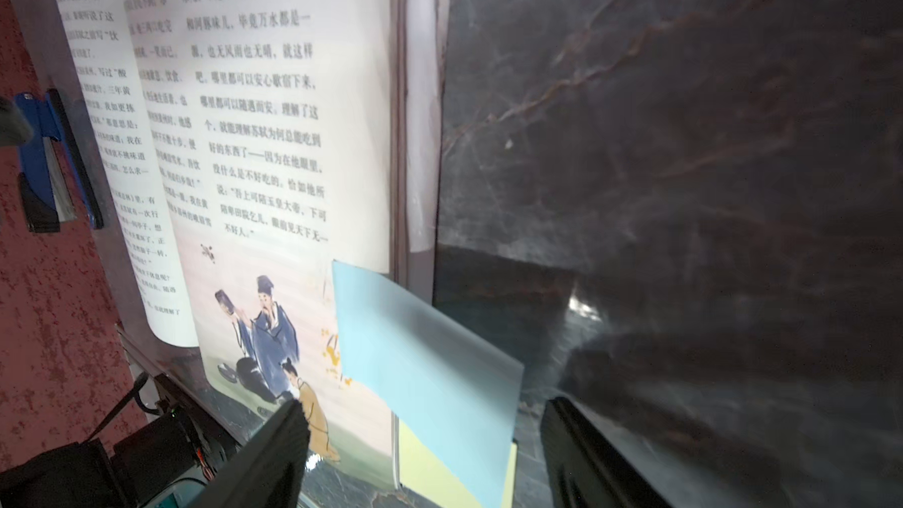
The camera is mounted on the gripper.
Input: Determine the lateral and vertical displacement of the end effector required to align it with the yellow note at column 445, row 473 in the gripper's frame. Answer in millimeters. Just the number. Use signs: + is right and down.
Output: [10, 65]
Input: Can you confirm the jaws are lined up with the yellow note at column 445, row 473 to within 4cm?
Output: No.
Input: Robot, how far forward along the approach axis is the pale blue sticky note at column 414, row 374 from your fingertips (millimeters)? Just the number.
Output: 30
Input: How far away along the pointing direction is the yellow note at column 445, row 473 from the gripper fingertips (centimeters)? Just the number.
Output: 2.3
